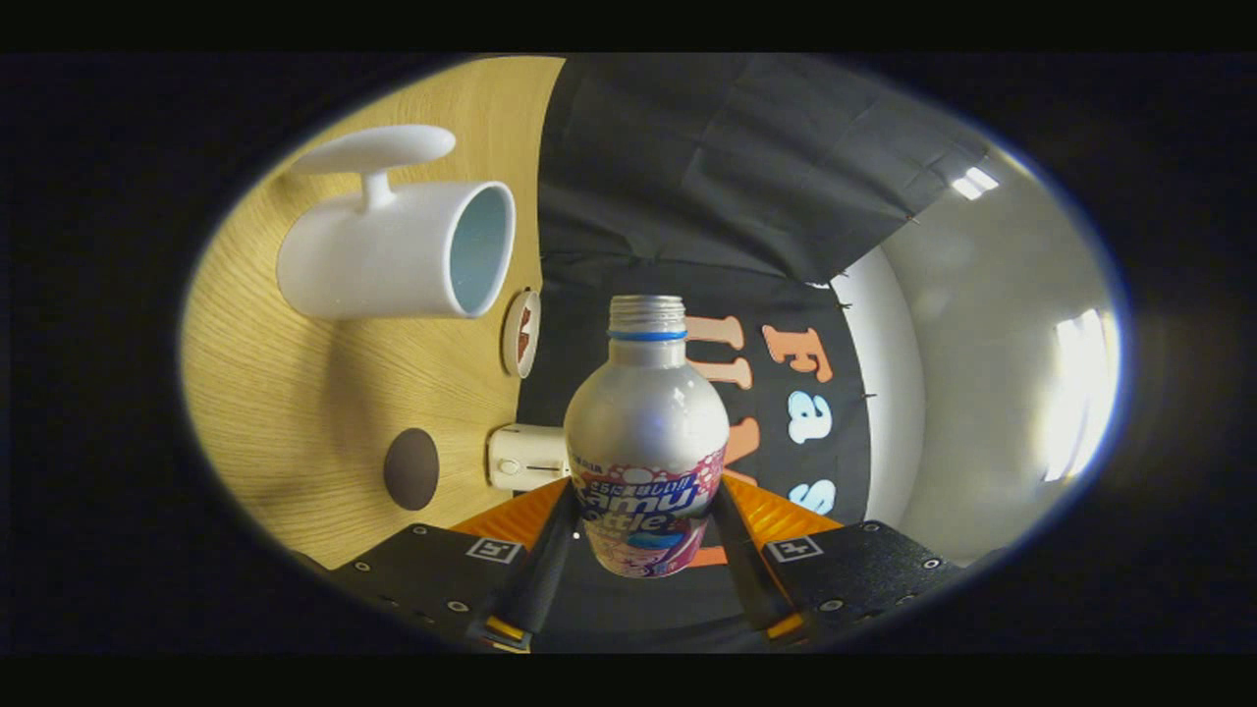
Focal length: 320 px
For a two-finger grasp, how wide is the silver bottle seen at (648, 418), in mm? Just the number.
58
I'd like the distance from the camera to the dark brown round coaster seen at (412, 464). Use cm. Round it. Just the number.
21
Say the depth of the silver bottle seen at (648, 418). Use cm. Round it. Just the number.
10
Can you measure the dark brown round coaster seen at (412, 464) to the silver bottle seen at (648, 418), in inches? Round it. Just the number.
9
